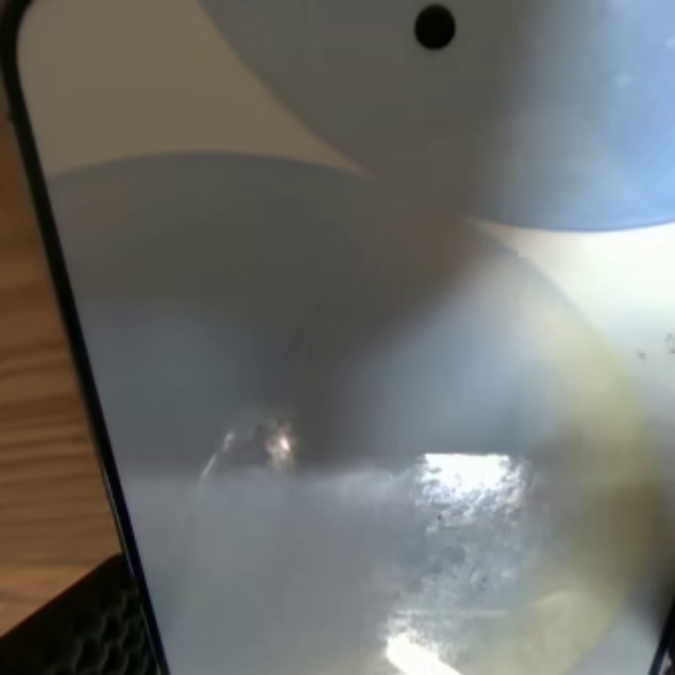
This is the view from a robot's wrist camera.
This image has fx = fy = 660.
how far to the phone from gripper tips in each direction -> Shift 0.2 inches to the right, 2.3 inches up and 0.4 inches back.
